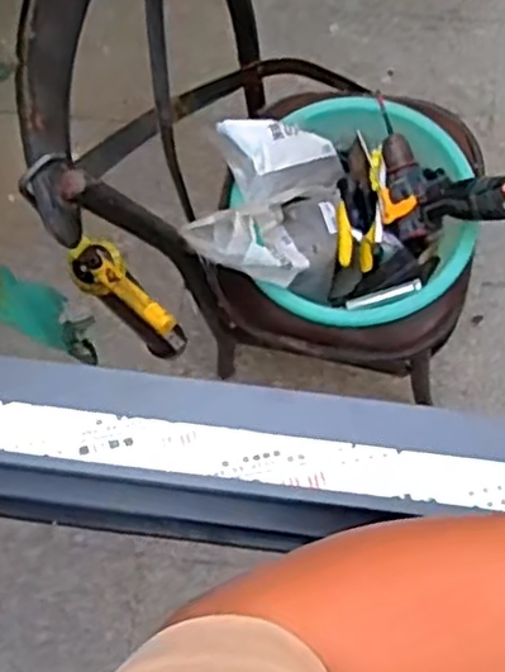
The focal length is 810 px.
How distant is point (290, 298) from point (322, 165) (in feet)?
0.69

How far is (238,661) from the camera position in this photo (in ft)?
0.81

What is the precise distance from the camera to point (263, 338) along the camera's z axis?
1164mm

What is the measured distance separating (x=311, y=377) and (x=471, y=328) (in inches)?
12.84

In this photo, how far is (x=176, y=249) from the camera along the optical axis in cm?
97.0

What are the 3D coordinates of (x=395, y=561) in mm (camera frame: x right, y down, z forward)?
(51, 81, 284)

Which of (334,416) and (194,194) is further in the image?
(194,194)

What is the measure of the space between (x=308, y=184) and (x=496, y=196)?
0.27 m

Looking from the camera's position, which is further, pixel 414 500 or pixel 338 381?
pixel 338 381

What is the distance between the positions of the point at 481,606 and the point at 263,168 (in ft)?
2.71

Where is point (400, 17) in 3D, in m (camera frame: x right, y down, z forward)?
(0.329, -0.703, 1.825)

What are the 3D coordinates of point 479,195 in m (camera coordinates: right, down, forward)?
(0.272, -0.168, 0.970)

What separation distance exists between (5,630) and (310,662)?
1.38m

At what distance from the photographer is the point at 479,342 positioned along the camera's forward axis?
155.0 centimetres

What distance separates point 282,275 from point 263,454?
0.65 metres

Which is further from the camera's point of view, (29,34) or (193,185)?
(193,185)

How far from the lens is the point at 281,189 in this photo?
3.460ft

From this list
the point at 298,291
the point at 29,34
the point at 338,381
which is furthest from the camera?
the point at 338,381

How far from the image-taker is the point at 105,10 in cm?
179.9

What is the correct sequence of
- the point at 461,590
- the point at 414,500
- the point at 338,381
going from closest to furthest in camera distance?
the point at 461,590 < the point at 414,500 < the point at 338,381

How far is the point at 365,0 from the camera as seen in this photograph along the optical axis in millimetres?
1842

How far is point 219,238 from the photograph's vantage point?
1.02 m

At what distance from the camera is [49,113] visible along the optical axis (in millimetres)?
810
